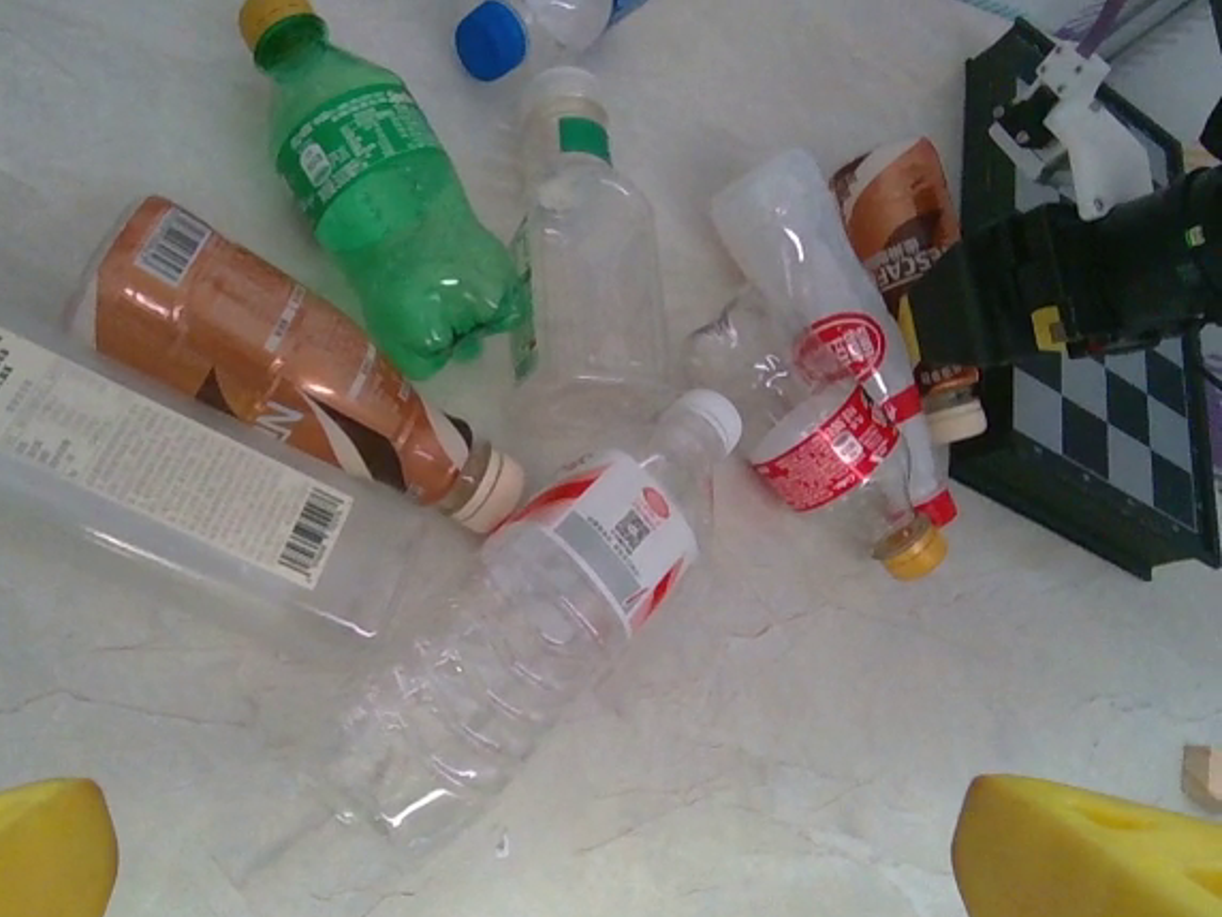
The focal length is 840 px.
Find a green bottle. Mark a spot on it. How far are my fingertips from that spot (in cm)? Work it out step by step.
Where the fingertips would meet: pixel (533, 825), depth ~ 9.3 cm
Green bottle: pixel (379, 204), depth ~ 30.8 cm
Ahead = object depth - fingertip depth = 30.8 - 9.3 = 21.5 cm
Right of the fingertips ~ -5.5 cm
Down from the fingertips ~ -14.7 cm
Total distance = sqrt(ahead**2 + right**2 + down**2) = sqrt(21.5**2 + (-5.5)**2 + (-14.7)**2) = 26.6 cm
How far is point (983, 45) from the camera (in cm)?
63.7
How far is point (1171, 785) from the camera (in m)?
0.49
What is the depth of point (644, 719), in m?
0.35
